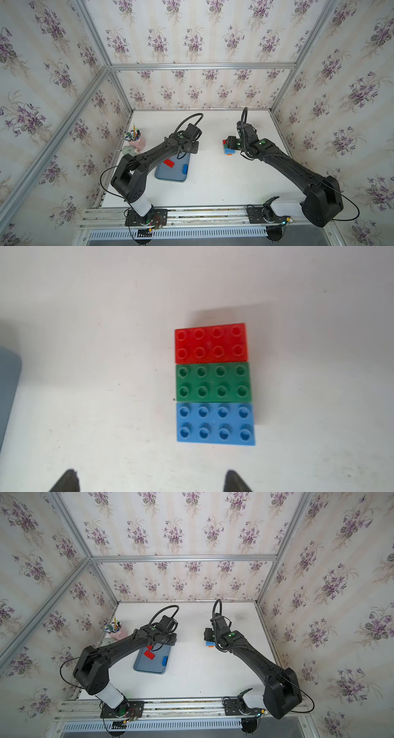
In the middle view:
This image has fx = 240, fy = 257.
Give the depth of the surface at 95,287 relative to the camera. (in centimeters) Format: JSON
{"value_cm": 28.5}
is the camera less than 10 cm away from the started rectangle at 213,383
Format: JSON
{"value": false}
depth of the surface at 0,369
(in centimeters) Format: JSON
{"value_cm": 24.5}
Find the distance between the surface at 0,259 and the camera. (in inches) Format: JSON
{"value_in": 12.1}
